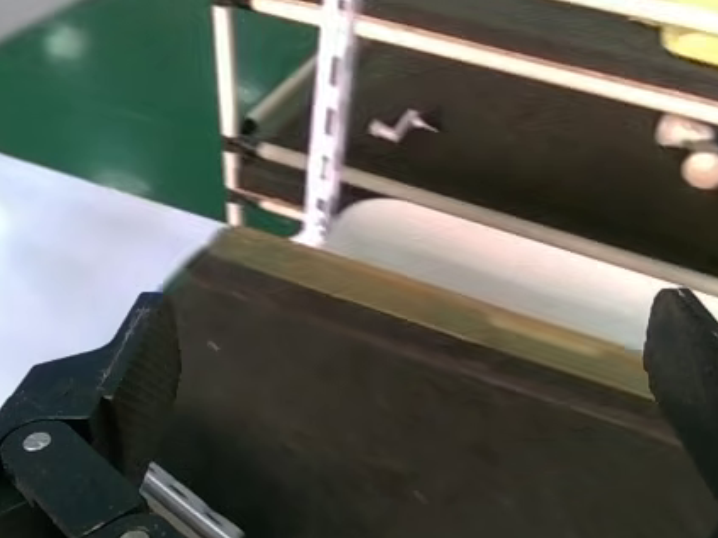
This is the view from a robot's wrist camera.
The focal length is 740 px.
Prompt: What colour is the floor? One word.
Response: Green

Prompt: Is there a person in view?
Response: No, nobody is in view.

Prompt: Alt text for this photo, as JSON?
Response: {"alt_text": "Blurry wrist-camera view of black gripper fingers over a dark surface, with a metal rack and a green floor behind"}

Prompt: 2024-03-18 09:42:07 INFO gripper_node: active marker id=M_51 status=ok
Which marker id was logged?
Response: M_51

Prompt: The point at (598,350) closer than 29 centimetres to the lens? (yes/no)
Response: no

Prompt: Which one's further back, the point at (146,321) or the point at (411,438)?
Response: the point at (411,438)

Prompt: How far away does the point at (231,84) sit from the point where this was shot?
Response: ~132.1 centimetres

Prompt: the depth at the point at (712,358)?
Response: ~13.1 centimetres

